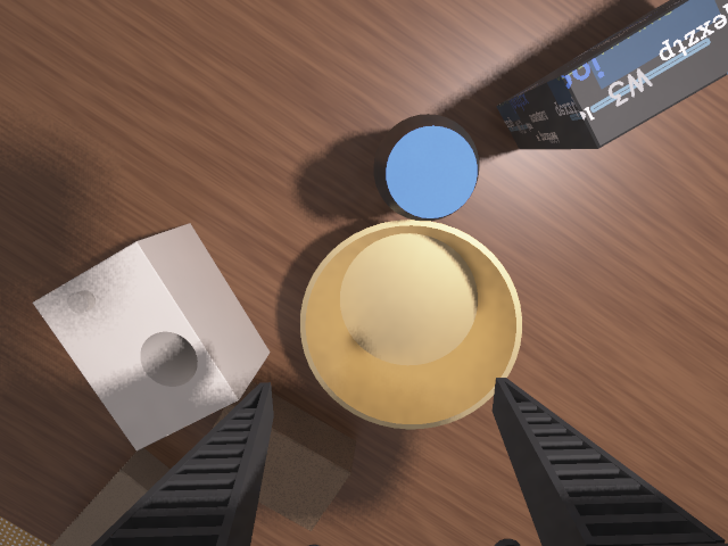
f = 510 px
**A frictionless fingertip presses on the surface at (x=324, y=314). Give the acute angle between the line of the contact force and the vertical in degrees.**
roughly 76 deg

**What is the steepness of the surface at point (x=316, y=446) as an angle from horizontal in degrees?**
roughly 89 deg

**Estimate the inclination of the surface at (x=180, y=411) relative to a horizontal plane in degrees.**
roughly 0 deg

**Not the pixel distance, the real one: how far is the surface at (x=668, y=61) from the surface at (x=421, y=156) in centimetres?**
roughly 8.4 centimetres

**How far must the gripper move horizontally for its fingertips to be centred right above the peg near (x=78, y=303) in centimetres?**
roughly 15.3 centimetres

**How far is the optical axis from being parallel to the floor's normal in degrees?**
roughly 14 deg

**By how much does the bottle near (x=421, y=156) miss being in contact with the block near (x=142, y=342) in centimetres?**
roughly 11.6 centimetres

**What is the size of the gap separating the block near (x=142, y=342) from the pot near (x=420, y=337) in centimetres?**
roughly 3.9 centimetres

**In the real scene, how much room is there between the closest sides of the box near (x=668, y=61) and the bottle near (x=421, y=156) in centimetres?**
roughly 3.0 centimetres

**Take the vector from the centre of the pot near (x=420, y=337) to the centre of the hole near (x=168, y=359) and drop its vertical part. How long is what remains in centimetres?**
roughly 12.4 centimetres

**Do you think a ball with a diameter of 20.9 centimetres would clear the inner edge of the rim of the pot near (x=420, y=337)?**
no

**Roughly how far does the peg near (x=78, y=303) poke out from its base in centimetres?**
roughly 0.6 centimetres

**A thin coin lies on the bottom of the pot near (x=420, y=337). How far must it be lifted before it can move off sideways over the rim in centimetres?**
roughly 4.9 centimetres

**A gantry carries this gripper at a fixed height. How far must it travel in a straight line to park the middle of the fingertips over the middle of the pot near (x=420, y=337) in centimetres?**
roughly 1.7 centimetres

